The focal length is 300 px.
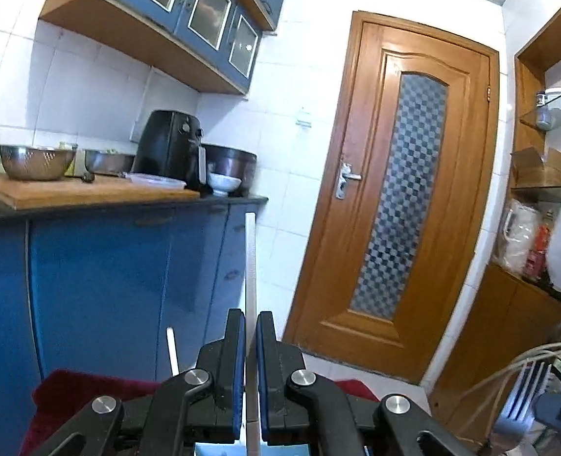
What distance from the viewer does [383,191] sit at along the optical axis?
143.7 centimetres

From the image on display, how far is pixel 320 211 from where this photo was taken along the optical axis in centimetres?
151.7

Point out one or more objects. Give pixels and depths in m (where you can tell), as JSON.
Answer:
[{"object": "pale chopstick", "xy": [250, 258]}, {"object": "wooden door", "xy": [398, 189], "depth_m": 1.418}, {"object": "black air fryer", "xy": [170, 146], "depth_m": 1.037}]

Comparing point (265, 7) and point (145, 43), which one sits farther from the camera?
point (265, 7)

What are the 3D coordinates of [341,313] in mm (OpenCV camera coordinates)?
(330, 452, 1540)

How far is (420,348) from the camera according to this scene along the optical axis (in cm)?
143.3

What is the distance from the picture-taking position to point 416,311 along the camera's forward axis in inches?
56.42

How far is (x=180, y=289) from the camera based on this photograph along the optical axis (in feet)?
3.21

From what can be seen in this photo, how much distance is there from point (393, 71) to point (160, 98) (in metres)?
1.19

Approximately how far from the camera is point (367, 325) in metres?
1.51

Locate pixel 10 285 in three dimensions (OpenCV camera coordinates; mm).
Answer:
(-456, 93, 351)

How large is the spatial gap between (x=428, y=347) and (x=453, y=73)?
148.1 centimetres

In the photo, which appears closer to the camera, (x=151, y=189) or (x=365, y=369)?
(x=151, y=189)

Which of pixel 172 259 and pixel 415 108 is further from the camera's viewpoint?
pixel 415 108

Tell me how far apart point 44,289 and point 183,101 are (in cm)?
132.8

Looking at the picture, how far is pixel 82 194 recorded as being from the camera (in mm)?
478

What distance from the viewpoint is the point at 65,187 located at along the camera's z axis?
0.52 metres

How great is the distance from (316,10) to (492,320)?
1.80 m
